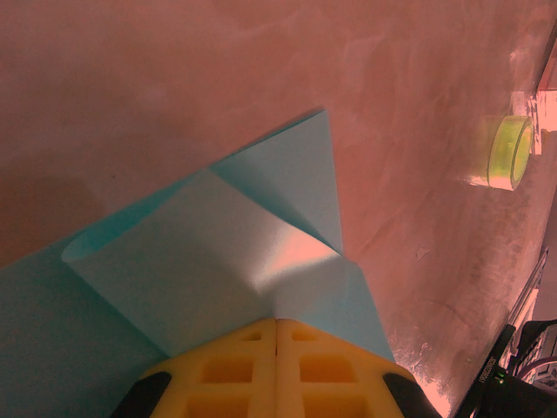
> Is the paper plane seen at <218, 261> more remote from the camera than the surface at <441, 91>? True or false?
false
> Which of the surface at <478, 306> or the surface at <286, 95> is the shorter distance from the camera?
the surface at <286, 95>
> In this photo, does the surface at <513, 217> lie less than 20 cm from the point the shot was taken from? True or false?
false
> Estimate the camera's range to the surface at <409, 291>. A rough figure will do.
16 cm
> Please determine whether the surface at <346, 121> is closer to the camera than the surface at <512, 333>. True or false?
true
